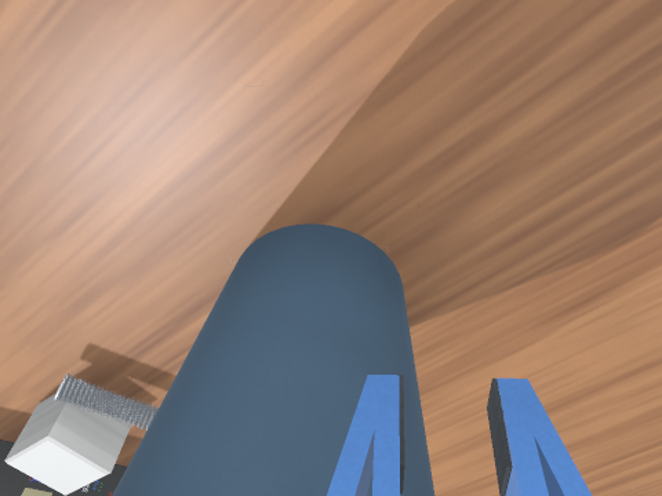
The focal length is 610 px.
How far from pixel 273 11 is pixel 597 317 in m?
0.134

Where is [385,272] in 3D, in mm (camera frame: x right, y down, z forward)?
(16, 7, 173)

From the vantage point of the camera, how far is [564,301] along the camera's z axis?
18.6 cm

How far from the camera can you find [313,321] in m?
0.140

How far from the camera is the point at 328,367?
0.128m

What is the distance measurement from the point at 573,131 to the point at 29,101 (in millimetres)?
140

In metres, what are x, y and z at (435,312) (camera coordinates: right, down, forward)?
(0.034, 0.021, 0.194)

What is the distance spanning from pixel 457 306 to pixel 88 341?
12.8 centimetres

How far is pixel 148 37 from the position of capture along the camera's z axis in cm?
14.9

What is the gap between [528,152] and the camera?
15.7 centimetres

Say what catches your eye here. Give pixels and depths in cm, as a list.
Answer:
- cup (284, 374): 12.5 cm
- block (68, 445): 21.4 cm
- bolt (105, 403): 21.5 cm

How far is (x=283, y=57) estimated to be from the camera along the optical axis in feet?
0.487

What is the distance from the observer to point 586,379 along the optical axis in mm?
207

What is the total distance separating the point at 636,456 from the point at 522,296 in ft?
0.327

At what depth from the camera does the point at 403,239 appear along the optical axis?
0.178m

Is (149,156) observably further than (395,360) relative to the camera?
Yes

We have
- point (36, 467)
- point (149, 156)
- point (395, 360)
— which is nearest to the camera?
point (395, 360)

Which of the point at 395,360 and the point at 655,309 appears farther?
the point at 655,309
